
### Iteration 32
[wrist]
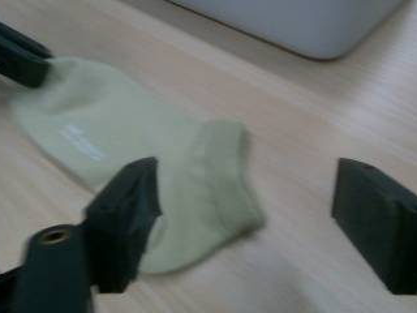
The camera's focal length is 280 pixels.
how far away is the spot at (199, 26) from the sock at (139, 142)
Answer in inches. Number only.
5.8


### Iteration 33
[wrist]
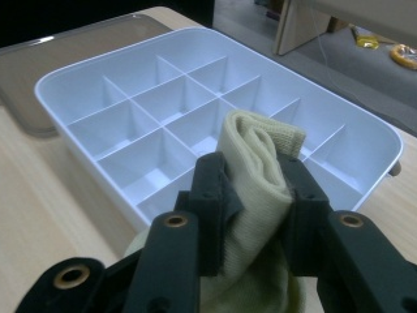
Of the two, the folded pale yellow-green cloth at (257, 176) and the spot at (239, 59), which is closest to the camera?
folded pale yellow-green cloth at (257, 176)

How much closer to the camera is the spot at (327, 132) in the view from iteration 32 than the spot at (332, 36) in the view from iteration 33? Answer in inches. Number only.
72.8

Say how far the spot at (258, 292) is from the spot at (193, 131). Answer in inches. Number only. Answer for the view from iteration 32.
4.2


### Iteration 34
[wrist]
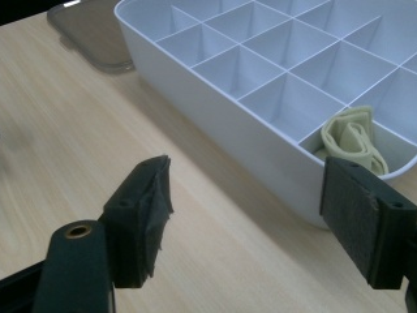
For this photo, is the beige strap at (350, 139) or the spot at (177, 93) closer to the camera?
beige strap at (350, 139)

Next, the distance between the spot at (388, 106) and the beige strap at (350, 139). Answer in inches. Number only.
4.3

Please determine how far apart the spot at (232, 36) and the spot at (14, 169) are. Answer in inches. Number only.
10.8

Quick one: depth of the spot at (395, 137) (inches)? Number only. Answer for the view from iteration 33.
10.3

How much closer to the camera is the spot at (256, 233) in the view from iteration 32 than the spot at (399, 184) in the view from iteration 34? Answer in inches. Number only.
3.4

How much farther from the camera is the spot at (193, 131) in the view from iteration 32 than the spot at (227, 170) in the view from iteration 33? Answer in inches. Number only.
3.8

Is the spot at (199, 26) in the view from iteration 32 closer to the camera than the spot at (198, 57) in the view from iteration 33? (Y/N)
Y.

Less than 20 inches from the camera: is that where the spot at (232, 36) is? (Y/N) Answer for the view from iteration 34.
Y.

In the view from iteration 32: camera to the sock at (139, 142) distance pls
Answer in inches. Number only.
7.4

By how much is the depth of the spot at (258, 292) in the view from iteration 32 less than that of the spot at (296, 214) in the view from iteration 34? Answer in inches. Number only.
3.6

